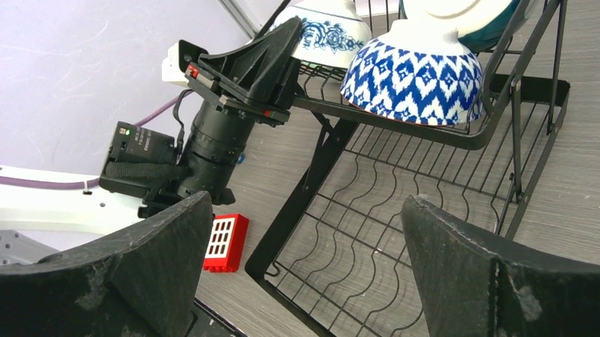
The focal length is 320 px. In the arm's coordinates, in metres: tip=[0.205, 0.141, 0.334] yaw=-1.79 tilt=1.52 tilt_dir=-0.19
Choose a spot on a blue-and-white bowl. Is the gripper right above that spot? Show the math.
Blue-and-white bowl: pixel (412, 81)
Spot straight below the gripper: (441, 319)
Offset right in the picture ≈ 0.057 m (as if seen from straight overhead; perspective puts the point's pixel left of the landing spot)
Offset up in the picture ≈ 0.095 m
Picture right, in the arm's axes = (cos(yaw), sin(yaw)) = (cos(-1.79), sin(-1.79)) = (-0.217, -0.976)
Picture up, in the arm's axes = (-sin(yaw), cos(yaw)) = (0.976, -0.217)
Move = offset right · picture right + offset up · picture up = 0.057 · (-0.217, -0.976) + 0.095 · (0.976, -0.217) = (0.080, -0.076) m
Goal = tip + move = (0.205, 0.141) + (0.080, -0.076) = (0.285, 0.065) m
Distance to move = √(0.080² + (-0.076)²) = 0.110 m
Lined up (within 0.02 m)? 0.110 ≥ 0.02, so no
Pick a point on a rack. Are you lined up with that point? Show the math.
Rack: pixel (328, 262)
Spot straight below the gripper: (441, 319)
Offset right in the picture ≈ -0.142 m
Offset up in the picture ≈ 0.091 m
Picture right, in the arm's axes = (cos(yaw), sin(yaw)) = (cos(-1.79), sin(-1.79)) = (-0.217, -0.976)
Picture up, in the arm's axes = (-sin(yaw), cos(yaw)) = (0.976, -0.217)
Move = offset right · picture right + offset up · picture up = -0.142 · (-0.217, -0.976) + 0.091 · (0.976, -0.217) = (0.120, 0.119) m
Goal = tip + move = (0.205, 0.141) + (0.120, 0.119) = (0.325, 0.260) m
Distance to move = √(0.120² + 0.119²) = 0.169 m
Lined up (within 0.02 m)? 0.169 ≥ 0.02, so no
